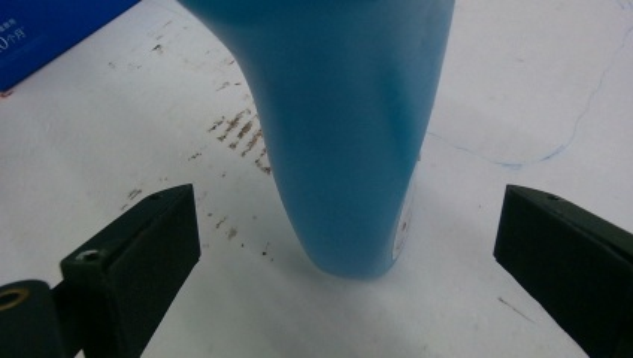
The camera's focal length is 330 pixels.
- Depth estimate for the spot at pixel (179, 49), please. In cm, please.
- Estimated at 27.2 cm.
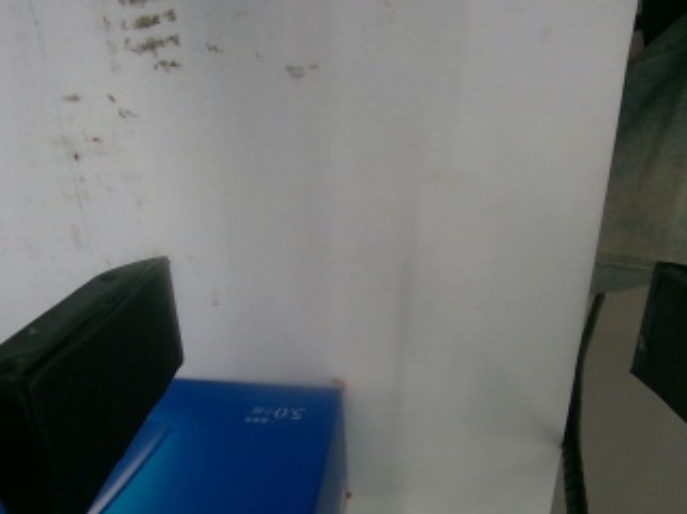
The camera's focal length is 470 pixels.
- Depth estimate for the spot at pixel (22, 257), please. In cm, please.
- Estimated at 30.2 cm.
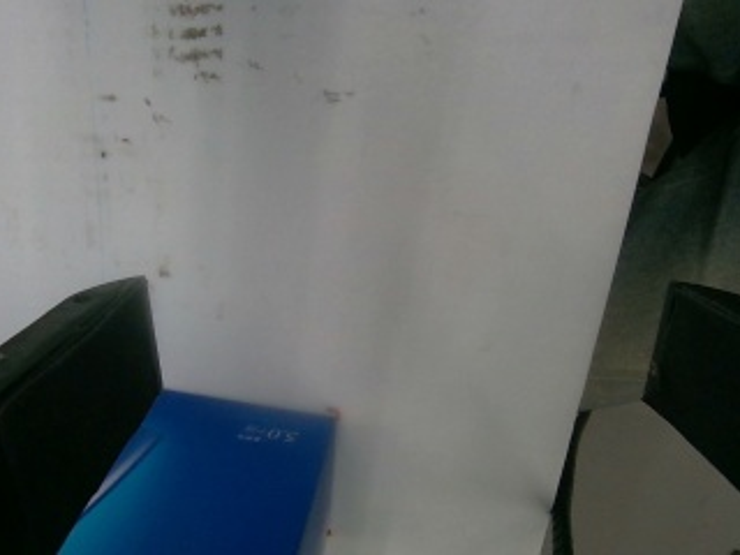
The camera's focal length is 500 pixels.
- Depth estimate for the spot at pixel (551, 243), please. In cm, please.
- Estimated at 27.6 cm.
